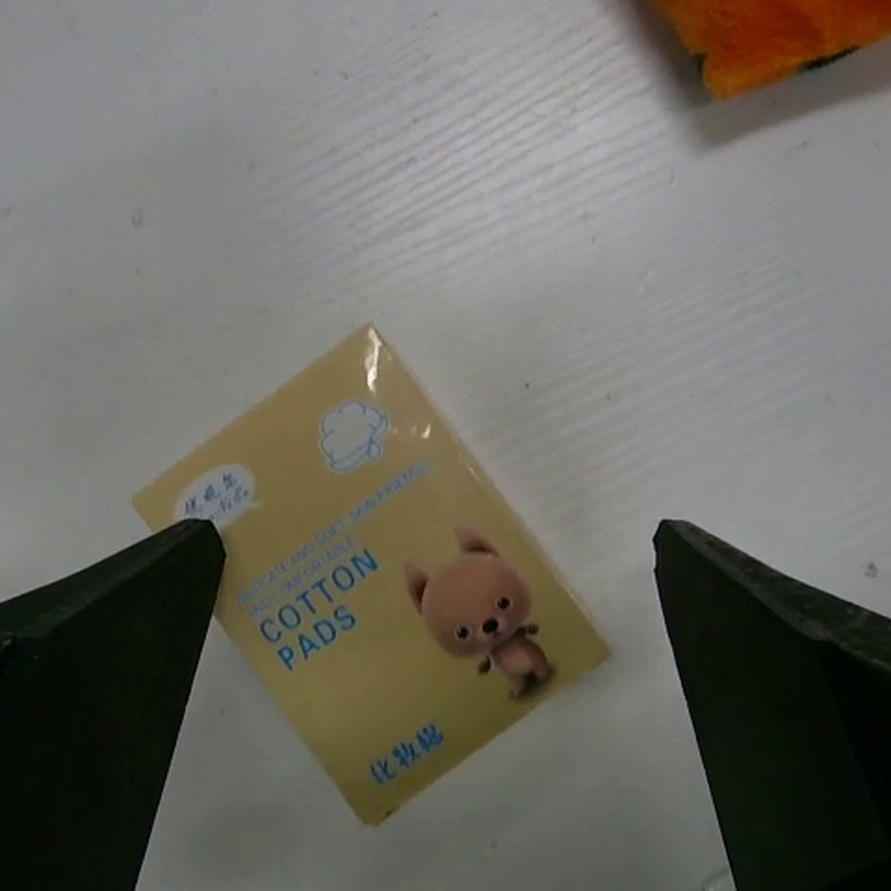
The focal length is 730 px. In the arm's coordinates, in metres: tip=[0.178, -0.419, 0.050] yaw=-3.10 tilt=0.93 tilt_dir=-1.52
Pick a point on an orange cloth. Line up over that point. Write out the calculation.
Orange cloth: pixel (752, 45)
Where the gripper would land: (435, 535)
Gap right in the picture ≈ 0.072 m
Gap up in the picture ≈ 0.109 m
Picture right, in the arm's axes = (cos(yaw), sin(yaw)) = (cos(-3.10), sin(-3.10)) = (-0.999, -0.042)
Picture up, in the arm's axes = (-sin(yaw), cos(yaw)) = (0.042, -0.999)
Move = gap right × picture right + gap up × picture up = 0.072 × (-0.999, -0.042) + 0.109 × (0.042, -0.999) = (-0.067, -0.112) m
Goal = tip + move = (0.178, -0.419) + (-0.067, -0.112) = (0.111, -0.531) m
Length of the move = √((-0.067)² + (-0.112)²) = 0.131 m
Lined up already (within 0.02 m)? 0.131 ≥ 0.02, so no
